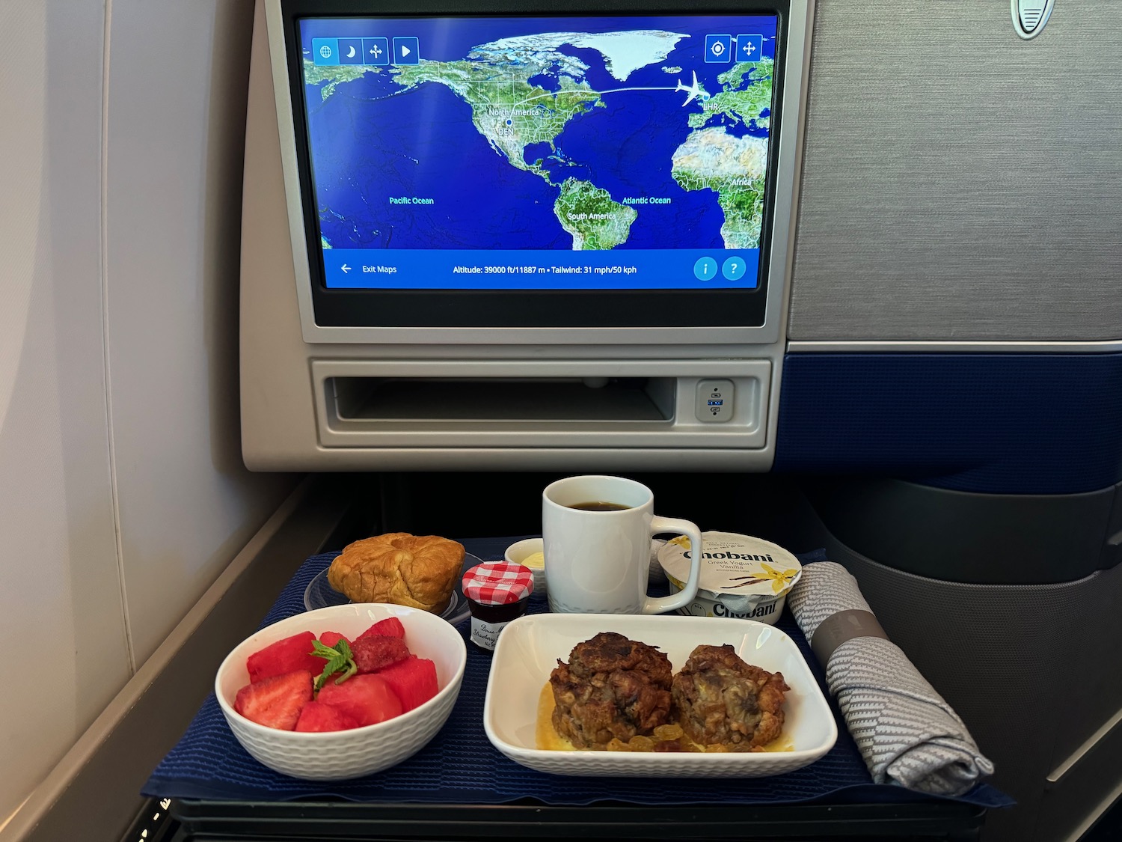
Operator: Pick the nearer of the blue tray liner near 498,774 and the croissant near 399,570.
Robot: blue tray liner
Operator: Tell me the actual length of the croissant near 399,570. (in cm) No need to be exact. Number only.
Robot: 9
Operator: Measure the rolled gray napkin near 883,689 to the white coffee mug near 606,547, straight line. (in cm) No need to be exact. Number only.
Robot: 18
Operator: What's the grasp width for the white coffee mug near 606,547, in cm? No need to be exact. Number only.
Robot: 11
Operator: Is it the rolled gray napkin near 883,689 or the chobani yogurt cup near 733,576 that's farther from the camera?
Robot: chobani yogurt cup
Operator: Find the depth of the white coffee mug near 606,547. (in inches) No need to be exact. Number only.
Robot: 23
